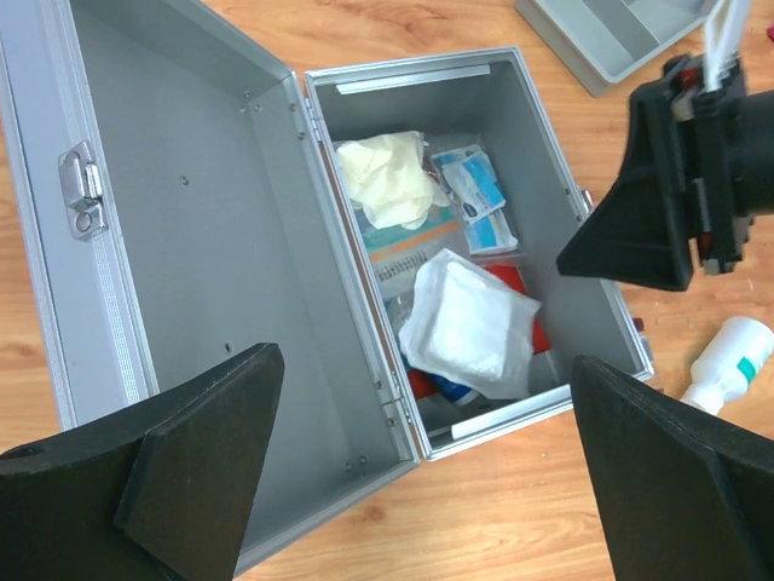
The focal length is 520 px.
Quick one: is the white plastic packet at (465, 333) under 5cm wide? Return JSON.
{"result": false}
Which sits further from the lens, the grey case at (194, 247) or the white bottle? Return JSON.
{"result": "white bottle"}
